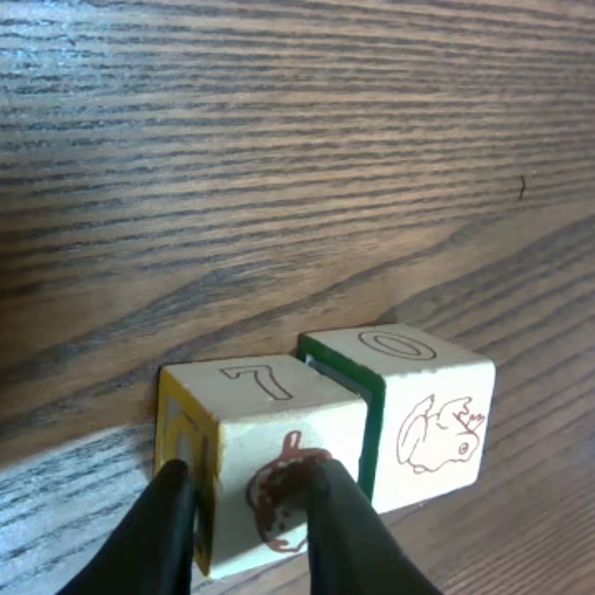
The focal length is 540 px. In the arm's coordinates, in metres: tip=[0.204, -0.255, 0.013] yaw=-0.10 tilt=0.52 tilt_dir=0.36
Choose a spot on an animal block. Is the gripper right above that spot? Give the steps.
Animal block: at (255, 415)
Going straight down, the gripper lands at: (238, 488)
Offset right in the picture: about 0.000 m
Offset up in the picture: about 0.015 m
Picture right, in the arm's axes = (cos(yaw), sin(yaw)) = (cos(-0.10), sin(-0.10)) = (0.995, -0.100)
Picture up, in the arm's axes = (-sin(yaw), cos(yaw)) = (0.100, 0.995)
Move = offset right * picture right + offset up * picture up = 0.000 * (0.995, -0.100) + 0.015 * (0.100, 0.995) = (0.002, 0.015) m
Goal = tip + move = (0.204, -0.255) + (0.002, 0.015) = (0.206, -0.240) m
Distance to move = sqrt(0.002^2 + 0.015^2) = 0.015 m
Lined up (within 0.02 m)? 0.015 < 0.02, so yes
